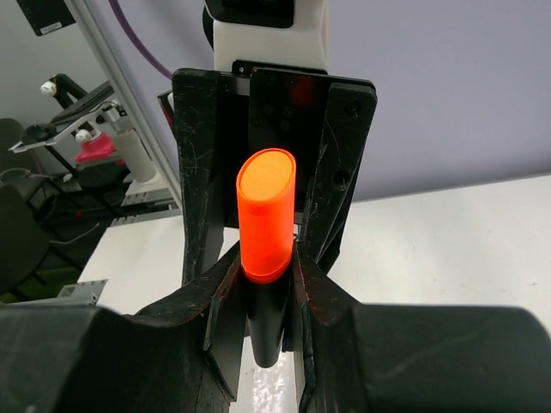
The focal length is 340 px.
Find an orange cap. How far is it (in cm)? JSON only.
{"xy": [267, 175], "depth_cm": 9.3}
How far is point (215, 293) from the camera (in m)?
0.087
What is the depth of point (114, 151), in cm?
137.8
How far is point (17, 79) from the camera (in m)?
2.051
